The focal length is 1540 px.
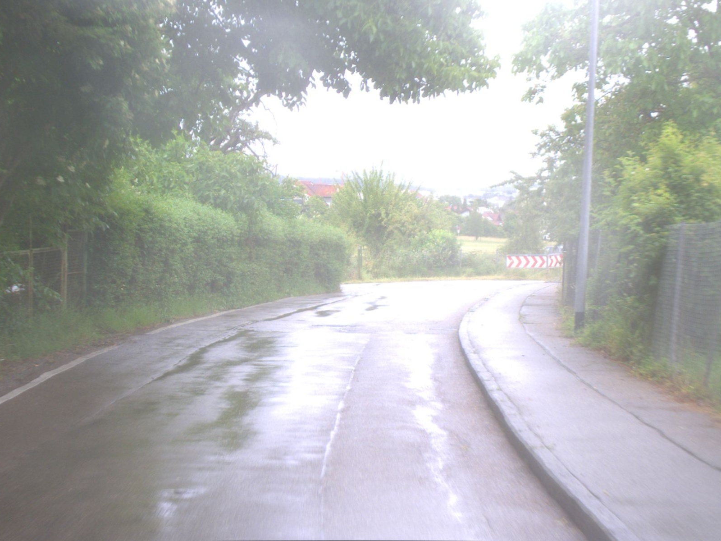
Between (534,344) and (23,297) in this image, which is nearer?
(23,297)

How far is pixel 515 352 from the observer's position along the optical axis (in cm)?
1859

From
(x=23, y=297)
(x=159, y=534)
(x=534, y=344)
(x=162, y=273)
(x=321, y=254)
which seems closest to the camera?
(x=159, y=534)

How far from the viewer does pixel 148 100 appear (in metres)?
17.2

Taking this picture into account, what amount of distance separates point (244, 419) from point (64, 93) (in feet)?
48.0

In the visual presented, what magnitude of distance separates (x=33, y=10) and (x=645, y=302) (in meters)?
7.23

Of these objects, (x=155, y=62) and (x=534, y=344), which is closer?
(x=155, y=62)

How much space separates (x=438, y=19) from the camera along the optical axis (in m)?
17.0

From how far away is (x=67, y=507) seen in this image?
342 inches

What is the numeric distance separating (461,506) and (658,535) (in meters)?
1.74

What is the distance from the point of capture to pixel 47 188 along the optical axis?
1840 centimetres

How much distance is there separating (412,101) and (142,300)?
20.0 ft

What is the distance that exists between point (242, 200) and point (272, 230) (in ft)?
7.79

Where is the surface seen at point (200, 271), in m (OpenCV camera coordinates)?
(-2.84, 0.01, 27.29)

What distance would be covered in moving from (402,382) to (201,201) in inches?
533

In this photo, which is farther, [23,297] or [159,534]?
[23,297]

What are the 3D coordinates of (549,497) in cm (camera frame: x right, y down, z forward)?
(111, 133, 910)

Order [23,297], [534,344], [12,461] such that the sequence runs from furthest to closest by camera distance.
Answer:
[534,344]
[23,297]
[12,461]

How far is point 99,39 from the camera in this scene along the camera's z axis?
47.6 feet

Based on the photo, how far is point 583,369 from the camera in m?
16.4

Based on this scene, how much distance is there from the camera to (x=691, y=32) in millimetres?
26188

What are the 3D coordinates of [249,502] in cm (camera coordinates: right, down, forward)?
(-64, 134, 899)

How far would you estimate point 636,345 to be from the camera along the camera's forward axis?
1719 cm
